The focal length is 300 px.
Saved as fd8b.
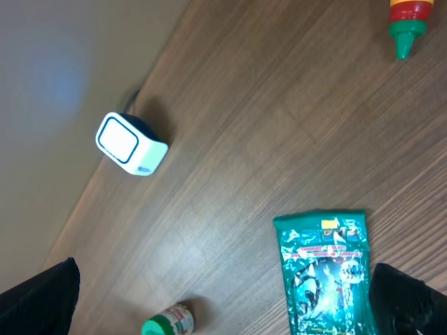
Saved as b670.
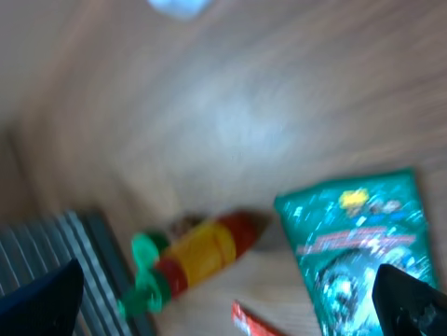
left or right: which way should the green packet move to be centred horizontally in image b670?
left
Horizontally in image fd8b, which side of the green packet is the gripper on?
left
